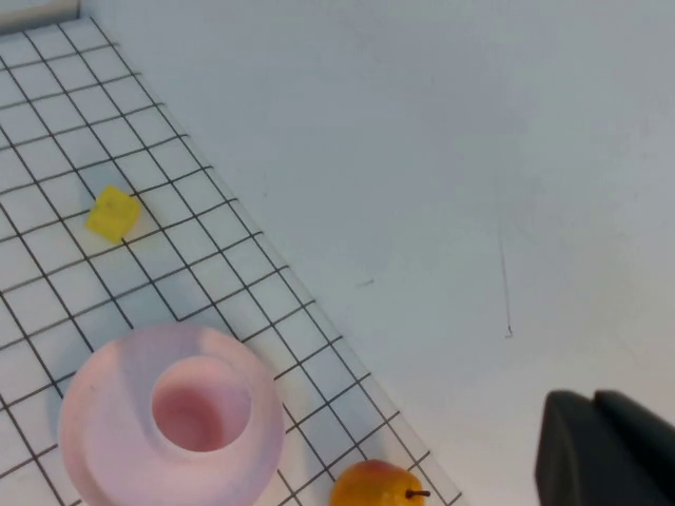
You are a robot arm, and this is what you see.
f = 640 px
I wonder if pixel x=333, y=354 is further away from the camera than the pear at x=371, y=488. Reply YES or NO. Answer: YES.
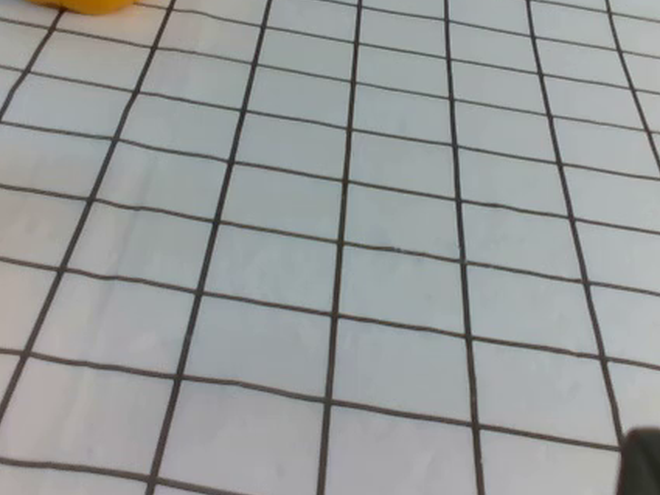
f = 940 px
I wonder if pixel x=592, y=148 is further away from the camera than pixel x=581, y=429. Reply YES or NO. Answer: YES.
